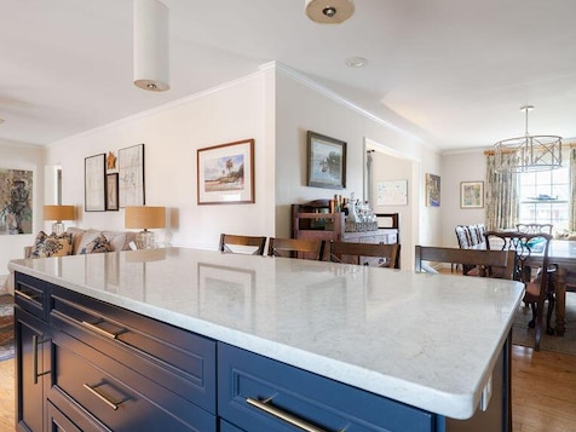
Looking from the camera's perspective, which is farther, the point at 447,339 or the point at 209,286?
the point at 209,286

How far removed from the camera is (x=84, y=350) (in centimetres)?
126

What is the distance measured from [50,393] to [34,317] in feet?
1.08

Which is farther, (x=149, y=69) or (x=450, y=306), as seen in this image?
(x=149, y=69)

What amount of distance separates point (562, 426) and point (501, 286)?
1.29 m

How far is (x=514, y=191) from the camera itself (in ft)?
20.5

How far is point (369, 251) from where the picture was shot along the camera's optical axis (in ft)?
5.64

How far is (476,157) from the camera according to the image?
6808 mm

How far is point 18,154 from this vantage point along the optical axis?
693 centimetres

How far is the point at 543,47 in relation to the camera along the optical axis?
8.58 ft

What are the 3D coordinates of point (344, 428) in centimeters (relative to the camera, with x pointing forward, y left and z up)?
(56, -9, -35)

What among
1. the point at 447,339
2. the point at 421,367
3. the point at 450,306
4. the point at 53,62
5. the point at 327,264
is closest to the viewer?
the point at 421,367

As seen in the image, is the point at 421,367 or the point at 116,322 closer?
the point at 421,367

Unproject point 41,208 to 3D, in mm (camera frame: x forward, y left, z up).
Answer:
(7159, 4605, 129)

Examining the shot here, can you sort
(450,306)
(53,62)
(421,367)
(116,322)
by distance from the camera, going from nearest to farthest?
(421,367) → (450,306) → (116,322) → (53,62)

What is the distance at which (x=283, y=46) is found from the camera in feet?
9.24

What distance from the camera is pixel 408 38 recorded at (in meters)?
2.58

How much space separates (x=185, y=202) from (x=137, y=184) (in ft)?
3.55

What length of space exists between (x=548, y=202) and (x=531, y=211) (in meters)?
0.31

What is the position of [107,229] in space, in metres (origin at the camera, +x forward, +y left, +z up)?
(5.56, 2.68, -0.21)

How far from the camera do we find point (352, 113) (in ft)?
13.5

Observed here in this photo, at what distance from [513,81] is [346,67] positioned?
5.77 feet

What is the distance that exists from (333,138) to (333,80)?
0.60m
